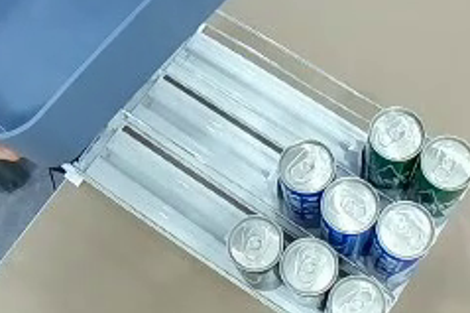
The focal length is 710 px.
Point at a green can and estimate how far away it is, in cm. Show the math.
Location: (447, 160)
Opposite edges: (420, 164), (469, 188)
Size in pixels = √((469 − 420)² + (188 − 164)²) = 55 px
Actual size ≈ 4.9 cm
Depth = focal length × actual size / size in pixels = 710 × 4.9 / 55 = 63.3 cm
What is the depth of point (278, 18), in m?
0.82
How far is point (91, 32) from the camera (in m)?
0.55
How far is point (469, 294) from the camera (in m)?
0.72
